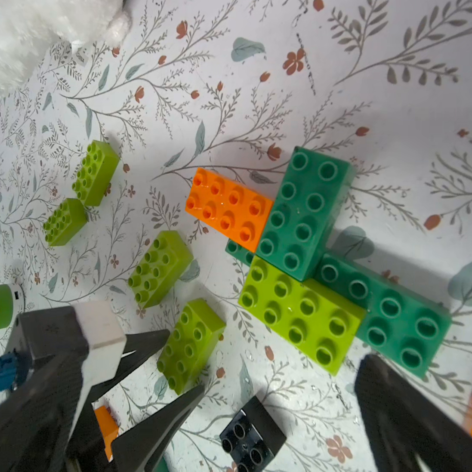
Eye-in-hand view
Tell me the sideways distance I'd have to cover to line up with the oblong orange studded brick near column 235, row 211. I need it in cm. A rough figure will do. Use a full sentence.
The side offset from the fingertips to the oblong orange studded brick near column 235, row 211 works out to 1cm right.
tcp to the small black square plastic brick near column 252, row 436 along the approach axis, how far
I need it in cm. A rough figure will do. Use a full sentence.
Ignoring sideways offset, the small black square plastic brick near column 252, row 436 is ahead of the fingertips along the gripper's axis by 5cm.
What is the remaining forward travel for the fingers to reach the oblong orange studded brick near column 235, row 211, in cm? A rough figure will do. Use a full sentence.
In the gripper's forward direction, the gap from the tips to the oblong orange studded brick near column 235, row 211 measures 10cm.
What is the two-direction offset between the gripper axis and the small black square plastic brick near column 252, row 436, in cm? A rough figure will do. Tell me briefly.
It's 2cm right and 12cm down in the gripper's frame.
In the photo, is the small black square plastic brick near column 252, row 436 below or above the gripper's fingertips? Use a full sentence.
In the photo, the small black square plastic brick near column 252, row 436 is below the gripper's fingertips.
